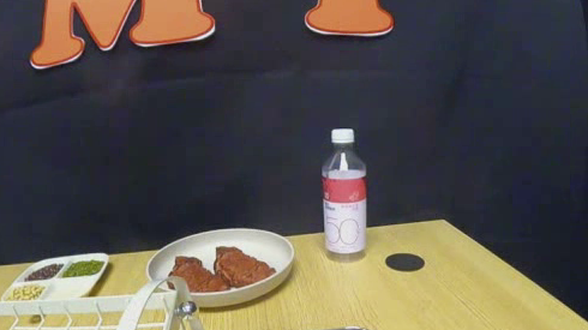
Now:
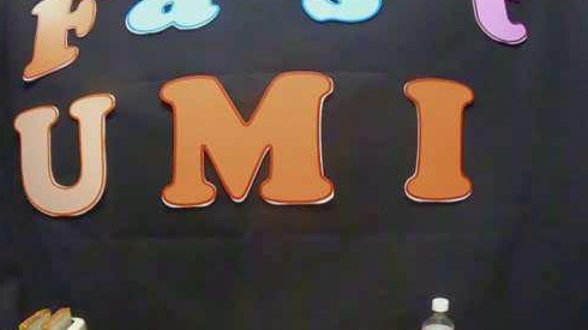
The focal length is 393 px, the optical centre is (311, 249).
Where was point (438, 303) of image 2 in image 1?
[340, 133]
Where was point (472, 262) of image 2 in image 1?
[399, 105]
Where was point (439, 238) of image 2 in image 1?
[354, 76]
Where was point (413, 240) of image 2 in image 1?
[318, 82]
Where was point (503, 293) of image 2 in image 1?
[446, 154]
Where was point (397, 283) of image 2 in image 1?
[304, 132]
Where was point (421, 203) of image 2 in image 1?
[327, 36]
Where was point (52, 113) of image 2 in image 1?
out of view
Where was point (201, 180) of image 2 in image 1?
[68, 36]
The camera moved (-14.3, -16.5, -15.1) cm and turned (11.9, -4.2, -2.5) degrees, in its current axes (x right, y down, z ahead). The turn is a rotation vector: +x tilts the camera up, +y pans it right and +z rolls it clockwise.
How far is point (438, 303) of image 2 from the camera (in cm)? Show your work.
Match in image 1: (340, 133)
Lens distortion: too large to triangulate
Depth ≈ 64.2 cm
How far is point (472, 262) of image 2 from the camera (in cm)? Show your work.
Match in image 1: (399, 105)
Lens distortion: too large to triangulate
Depth ≈ 81.4 cm
